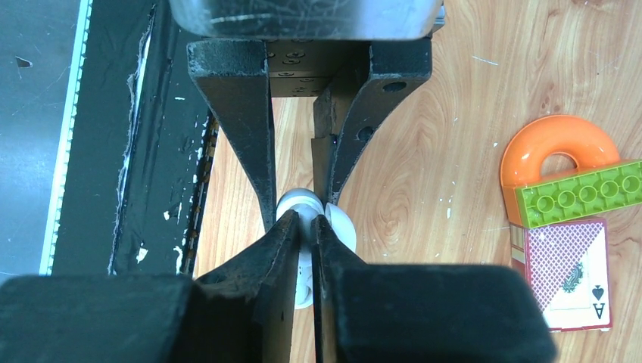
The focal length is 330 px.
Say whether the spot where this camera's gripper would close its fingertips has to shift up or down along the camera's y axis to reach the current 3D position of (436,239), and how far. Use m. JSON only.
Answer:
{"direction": "down", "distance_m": 0.034}

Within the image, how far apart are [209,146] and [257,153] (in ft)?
0.560

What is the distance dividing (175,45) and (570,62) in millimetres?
334

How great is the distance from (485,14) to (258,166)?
0.247 metres

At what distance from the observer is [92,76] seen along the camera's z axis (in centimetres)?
28.1

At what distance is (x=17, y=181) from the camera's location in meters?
0.292

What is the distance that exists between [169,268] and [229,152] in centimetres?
12.1

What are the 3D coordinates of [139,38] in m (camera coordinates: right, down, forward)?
(-0.153, -0.121, 0.277)

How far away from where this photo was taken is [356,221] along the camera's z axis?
28.4 cm

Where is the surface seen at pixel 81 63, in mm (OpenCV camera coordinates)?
(-207, -101, 281)

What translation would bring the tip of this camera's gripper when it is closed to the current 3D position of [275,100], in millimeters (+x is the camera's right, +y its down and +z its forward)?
(-30, -86, 130)

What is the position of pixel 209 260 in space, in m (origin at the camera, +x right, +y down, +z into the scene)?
(-0.098, 0.073, 0.292)

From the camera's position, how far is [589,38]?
26.5 centimetres

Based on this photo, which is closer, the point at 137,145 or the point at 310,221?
the point at 310,221

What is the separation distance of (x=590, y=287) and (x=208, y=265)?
320mm

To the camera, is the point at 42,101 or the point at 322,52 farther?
the point at 42,101

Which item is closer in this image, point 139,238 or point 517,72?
point 517,72

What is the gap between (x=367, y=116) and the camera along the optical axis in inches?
4.81

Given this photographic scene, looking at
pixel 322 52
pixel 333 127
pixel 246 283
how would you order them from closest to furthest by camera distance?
pixel 246 283 → pixel 322 52 → pixel 333 127

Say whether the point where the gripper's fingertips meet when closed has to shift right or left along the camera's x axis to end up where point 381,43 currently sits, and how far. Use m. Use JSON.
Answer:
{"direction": "right", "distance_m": 0.025}

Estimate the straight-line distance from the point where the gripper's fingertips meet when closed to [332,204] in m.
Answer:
0.015

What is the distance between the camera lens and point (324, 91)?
0.520ft

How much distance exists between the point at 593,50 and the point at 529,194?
135mm

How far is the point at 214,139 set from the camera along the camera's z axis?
11.28 inches

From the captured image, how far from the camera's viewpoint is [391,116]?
27.6 centimetres

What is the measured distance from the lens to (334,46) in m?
0.100

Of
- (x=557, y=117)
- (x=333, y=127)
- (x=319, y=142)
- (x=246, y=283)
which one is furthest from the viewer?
(x=557, y=117)
